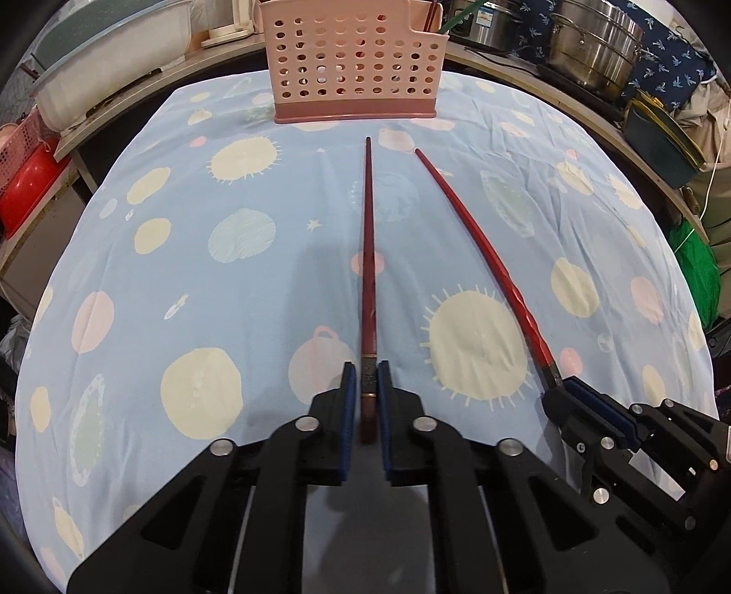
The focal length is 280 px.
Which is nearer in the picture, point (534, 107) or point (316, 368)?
point (316, 368)

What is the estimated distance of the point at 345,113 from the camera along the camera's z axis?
25.4cm

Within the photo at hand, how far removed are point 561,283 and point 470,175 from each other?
0.116 m

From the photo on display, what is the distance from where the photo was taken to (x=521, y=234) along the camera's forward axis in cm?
18.0

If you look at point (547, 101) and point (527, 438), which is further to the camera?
point (547, 101)

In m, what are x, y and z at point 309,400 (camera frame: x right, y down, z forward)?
(-0.026, 0.047, 0.120)

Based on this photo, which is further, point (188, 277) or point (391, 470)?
point (188, 277)

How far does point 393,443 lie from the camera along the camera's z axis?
7.4 cm

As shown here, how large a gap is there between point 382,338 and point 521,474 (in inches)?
3.65

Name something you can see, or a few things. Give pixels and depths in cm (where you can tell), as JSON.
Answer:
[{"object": "pink perforated holder", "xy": [354, 64], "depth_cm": 20.8}, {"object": "dark red chopstick", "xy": [368, 256], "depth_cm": 16.2}, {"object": "white tub", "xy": [114, 60]}, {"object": "blue patterned cloth", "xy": [182, 256], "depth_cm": 15.8}]

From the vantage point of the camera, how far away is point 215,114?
26.9 cm

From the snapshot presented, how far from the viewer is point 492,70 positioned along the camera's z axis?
16.96 inches

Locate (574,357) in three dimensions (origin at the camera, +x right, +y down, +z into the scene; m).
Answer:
(0.127, 0.037, 0.135)

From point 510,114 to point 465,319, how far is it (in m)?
0.341

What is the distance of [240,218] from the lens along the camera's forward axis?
0.578 ft

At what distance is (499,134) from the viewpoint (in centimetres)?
25.6

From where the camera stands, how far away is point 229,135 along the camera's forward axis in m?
0.237

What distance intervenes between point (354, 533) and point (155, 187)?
301mm
